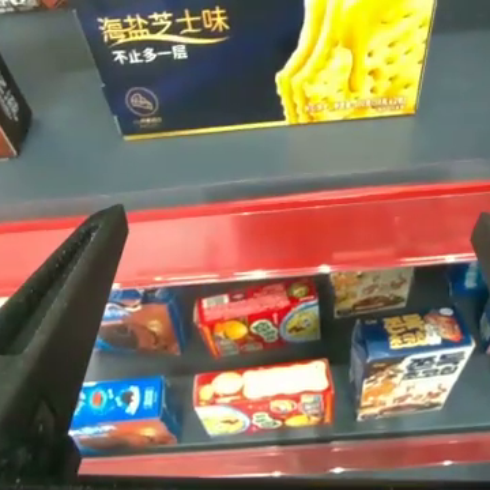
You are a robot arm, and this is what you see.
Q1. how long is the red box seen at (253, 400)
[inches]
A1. ~5.6 inches.

